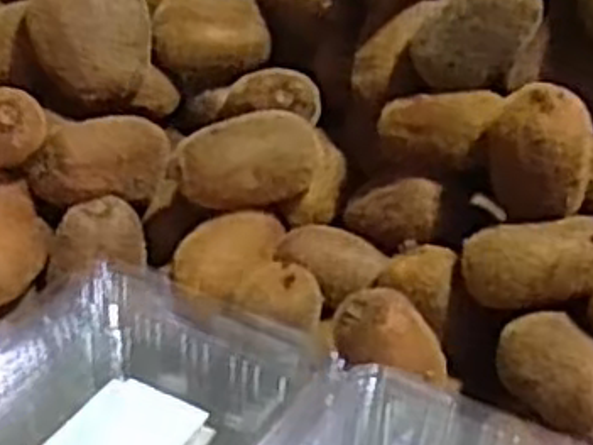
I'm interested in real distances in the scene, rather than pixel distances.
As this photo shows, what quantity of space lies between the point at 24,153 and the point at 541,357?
241mm

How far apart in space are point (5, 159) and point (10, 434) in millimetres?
127

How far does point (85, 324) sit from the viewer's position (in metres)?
0.465

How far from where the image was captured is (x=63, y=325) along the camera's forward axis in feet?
1.506

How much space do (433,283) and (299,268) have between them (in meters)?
0.059

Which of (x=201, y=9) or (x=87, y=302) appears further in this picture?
(x=201, y=9)

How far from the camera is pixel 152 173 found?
0.514 metres

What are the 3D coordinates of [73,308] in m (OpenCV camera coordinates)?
(-0.101, 0.039, 0.463)

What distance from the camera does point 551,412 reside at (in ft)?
1.379

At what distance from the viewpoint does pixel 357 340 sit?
43.7 cm

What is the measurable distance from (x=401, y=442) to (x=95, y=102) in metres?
0.230

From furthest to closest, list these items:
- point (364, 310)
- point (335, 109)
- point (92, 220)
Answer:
point (335, 109)
point (92, 220)
point (364, 310)

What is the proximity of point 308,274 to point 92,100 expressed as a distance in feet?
0.484

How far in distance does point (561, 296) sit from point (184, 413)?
6.34 inches

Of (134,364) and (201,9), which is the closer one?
(134,364)

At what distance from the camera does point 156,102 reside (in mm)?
558

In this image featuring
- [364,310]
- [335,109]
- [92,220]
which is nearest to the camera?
[364,310]

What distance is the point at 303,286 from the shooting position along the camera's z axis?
0.470 metres

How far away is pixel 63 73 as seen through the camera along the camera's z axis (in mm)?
518

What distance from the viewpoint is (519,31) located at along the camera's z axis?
18.59 inches

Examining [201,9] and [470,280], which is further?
[201,9]

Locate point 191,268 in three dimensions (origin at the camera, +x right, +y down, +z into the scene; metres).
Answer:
(-0.048, 0.021, 0.473)

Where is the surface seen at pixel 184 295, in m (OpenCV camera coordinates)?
(-0.051, 0.033, 0.473)
